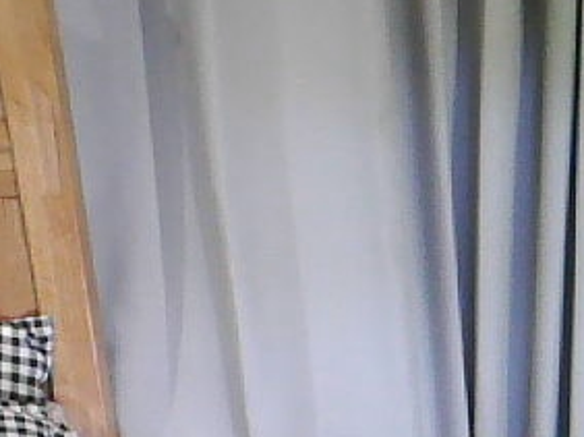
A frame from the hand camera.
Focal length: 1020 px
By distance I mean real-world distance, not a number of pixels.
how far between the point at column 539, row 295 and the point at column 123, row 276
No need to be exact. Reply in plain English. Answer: That's roughly 0.6m.
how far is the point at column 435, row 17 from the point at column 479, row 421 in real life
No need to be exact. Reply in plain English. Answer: Roughly 0.6m.
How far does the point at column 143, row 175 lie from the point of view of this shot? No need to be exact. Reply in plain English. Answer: The point at column 143, row 175 sits about 1.3m away.
